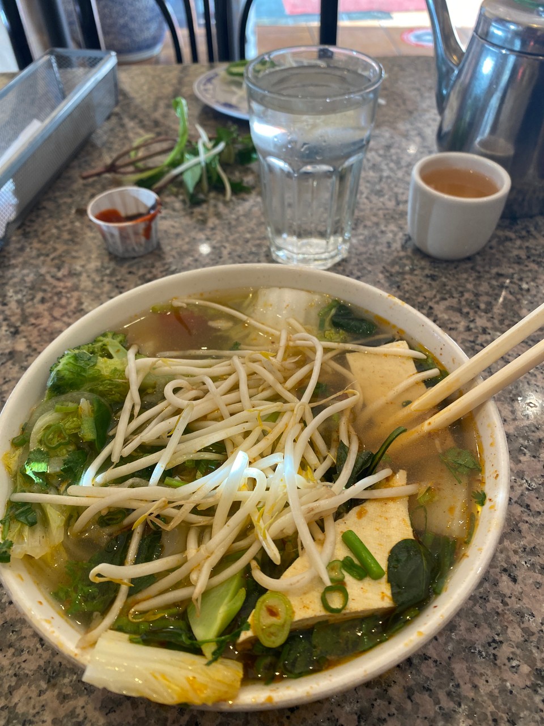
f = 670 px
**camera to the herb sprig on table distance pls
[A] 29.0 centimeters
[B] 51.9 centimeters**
[B] 51.9 centimeters

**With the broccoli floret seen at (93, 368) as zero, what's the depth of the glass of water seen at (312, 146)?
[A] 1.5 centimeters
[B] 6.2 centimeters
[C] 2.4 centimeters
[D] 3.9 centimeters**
[B] 6.2 centimeters

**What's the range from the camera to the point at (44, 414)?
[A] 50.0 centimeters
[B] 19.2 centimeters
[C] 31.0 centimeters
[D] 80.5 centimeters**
[C] 31.0 centimeters

